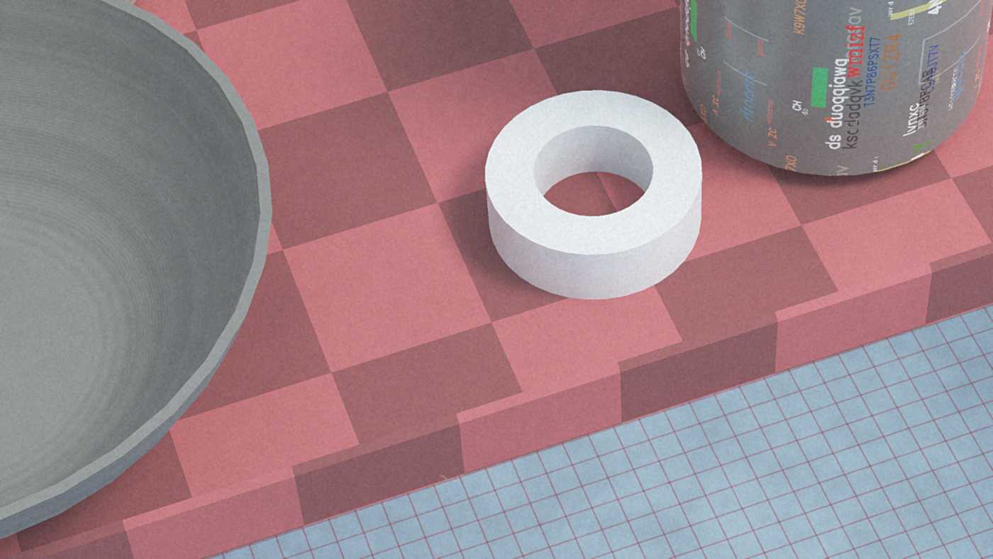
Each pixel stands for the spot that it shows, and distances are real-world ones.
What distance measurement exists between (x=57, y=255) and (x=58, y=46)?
56mm

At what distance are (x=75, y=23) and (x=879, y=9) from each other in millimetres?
214

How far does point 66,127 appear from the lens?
0.701 meters

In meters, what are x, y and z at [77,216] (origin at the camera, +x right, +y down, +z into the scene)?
(-0.114, -0.017, 0.699)

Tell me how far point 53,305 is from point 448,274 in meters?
0.106

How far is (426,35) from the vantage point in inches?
29.38

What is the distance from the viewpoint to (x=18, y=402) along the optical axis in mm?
667

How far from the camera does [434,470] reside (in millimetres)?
675

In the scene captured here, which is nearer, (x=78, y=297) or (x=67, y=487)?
(x=67, y=487)

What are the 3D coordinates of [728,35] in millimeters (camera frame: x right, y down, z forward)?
(61, -64, 674)

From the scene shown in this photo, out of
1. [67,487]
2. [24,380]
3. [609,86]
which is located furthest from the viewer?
[609,86]

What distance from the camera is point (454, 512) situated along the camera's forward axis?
1.772 meters

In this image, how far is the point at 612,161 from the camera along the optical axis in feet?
2.316

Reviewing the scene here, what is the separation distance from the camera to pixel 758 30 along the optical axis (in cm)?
66.4

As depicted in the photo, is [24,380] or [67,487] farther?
[24,380]

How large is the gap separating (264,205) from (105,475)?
8.2 cm

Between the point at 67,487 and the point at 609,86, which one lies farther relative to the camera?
the point at 609,86

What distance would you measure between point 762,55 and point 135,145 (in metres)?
0.169

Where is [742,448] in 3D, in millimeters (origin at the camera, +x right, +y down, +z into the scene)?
(171, 118, 1793)

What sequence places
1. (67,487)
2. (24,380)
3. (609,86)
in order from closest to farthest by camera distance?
1. (67,487)
2. (24,380)
3. (609,86)

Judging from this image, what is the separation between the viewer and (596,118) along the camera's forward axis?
69.7 centimetres

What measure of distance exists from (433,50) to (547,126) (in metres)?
0.061

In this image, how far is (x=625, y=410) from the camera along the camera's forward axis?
684mm
